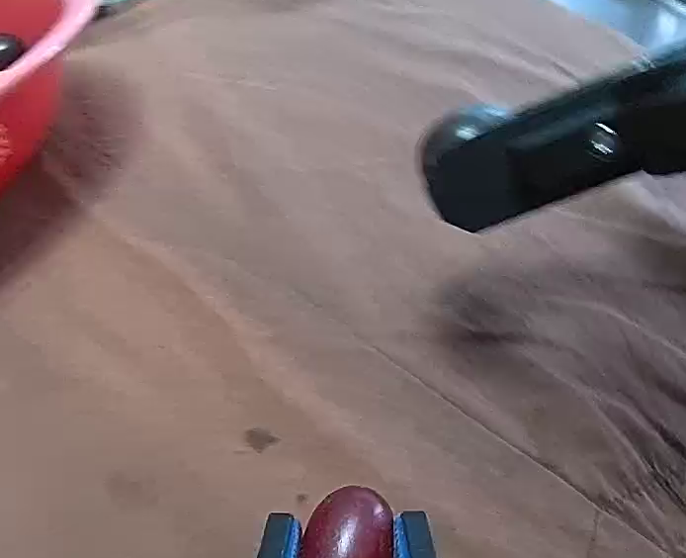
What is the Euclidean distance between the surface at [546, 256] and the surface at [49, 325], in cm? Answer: 15.6 cm.
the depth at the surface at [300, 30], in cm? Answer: 30.4 cm.
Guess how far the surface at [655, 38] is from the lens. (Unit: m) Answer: 1.522 m.
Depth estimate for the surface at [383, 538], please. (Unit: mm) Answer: 113 mm.
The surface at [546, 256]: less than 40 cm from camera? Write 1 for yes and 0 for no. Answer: 1
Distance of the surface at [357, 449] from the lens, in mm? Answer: 142 mm.
